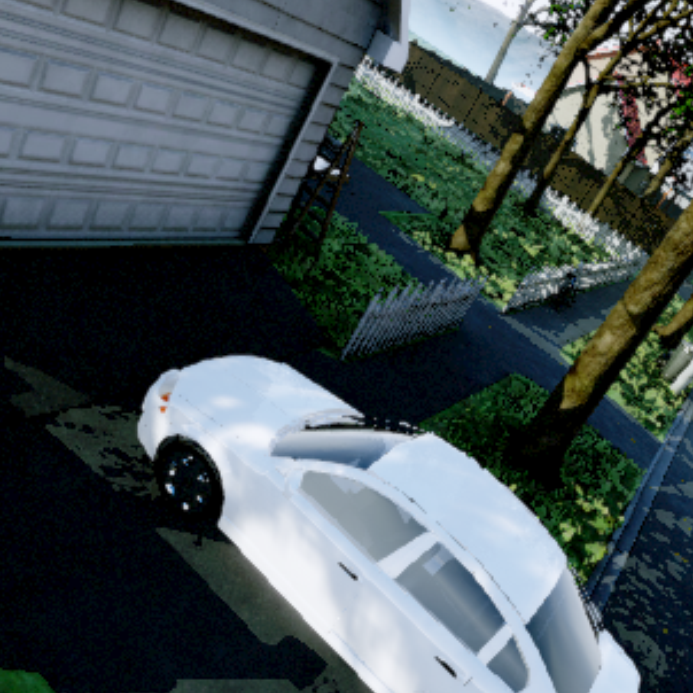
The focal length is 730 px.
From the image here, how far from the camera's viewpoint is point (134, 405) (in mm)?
6825

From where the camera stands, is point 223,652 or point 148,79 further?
point 148,79

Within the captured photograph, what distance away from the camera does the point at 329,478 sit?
6929 millimetres

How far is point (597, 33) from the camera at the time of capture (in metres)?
14.6

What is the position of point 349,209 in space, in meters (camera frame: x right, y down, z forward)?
(0.13, -2.75, 15.43)

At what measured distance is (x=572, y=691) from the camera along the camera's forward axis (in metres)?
4.85

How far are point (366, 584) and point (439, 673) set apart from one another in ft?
2.55

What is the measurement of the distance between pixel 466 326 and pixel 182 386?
8.25m

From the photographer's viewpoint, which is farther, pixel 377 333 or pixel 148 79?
pixel 377 333

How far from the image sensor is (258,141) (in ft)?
29.2

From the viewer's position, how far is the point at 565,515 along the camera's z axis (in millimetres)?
9301

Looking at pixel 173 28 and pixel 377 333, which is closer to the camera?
pixel 173 28

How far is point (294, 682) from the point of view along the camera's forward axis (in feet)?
16.7

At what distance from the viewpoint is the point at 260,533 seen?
5451 mm

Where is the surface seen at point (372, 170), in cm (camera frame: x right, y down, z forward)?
(77, -452, 1969)

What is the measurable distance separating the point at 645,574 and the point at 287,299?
19.2 feet

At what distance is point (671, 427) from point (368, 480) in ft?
39.3

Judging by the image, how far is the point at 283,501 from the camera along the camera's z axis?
5.29m

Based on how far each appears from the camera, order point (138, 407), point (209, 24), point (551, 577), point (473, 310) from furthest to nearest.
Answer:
point (473, 310), point (209, 24), point (138, 407), point (551, 577)

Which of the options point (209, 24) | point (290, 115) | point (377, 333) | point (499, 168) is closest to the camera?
point (209, 24)

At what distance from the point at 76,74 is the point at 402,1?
12.8 feet

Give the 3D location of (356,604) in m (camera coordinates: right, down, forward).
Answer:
(0.08, 1.83, 5.06)

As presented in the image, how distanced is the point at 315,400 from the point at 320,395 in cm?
14
